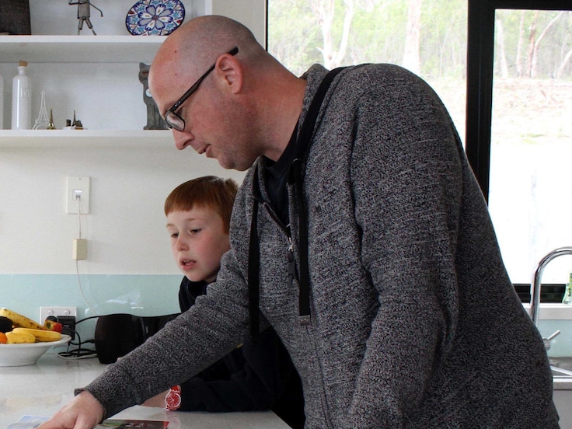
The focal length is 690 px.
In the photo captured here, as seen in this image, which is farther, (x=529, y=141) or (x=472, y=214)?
(x=529, y=141)

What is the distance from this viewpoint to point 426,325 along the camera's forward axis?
2.72 feet

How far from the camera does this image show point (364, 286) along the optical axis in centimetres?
93

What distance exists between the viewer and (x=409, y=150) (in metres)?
0.89

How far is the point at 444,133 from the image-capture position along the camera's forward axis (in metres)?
0.91

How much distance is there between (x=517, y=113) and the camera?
8.43 ft

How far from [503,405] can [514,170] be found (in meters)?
1.76

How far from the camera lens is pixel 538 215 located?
2.57 m

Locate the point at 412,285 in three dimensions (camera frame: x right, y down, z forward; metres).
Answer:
(0.15, 0.09, 0.84)

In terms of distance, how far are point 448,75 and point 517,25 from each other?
1.06 ft

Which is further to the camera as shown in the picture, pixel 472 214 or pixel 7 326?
pixel 7 326

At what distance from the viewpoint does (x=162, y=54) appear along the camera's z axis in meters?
1.11

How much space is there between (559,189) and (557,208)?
0.24 ft

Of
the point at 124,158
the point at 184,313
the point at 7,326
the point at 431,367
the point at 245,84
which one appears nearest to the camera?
the point at 431,367

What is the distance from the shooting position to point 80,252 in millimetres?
2214

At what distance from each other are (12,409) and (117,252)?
2.90 ft

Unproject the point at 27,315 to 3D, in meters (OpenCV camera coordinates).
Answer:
(-0.83, 0.33, 2.21)

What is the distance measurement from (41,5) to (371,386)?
186cm

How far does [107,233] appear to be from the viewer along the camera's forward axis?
2.25 meters

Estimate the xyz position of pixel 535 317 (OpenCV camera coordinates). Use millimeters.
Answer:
(765, 316, 2154)

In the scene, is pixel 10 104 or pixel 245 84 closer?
pixel 245 84

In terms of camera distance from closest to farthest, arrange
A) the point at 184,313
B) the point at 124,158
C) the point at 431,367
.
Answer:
the point at 431,367, the point at 184,313, the point at 124,158

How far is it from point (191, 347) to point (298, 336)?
0.25 m
